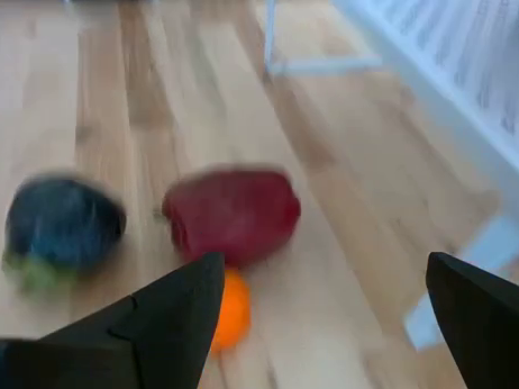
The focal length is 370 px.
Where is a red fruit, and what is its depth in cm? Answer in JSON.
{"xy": [230, 208], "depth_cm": 20.9}
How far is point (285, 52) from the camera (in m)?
0.43
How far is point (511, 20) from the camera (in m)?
0.21
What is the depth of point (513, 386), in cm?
7.1
